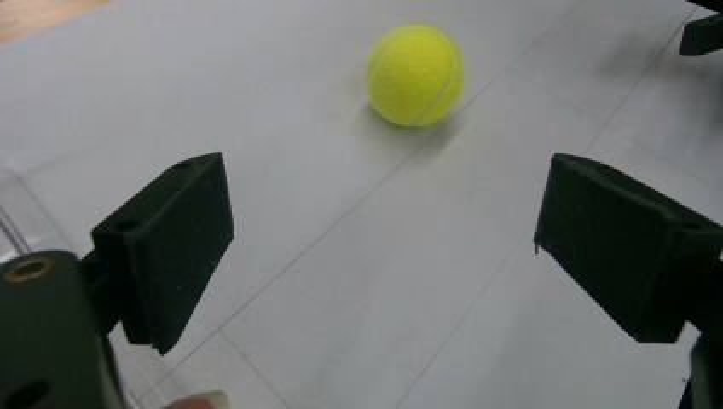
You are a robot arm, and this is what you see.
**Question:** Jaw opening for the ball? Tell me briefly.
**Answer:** 2.5 inches, roughly.

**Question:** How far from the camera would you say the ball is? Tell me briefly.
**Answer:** About 8.9 inches.

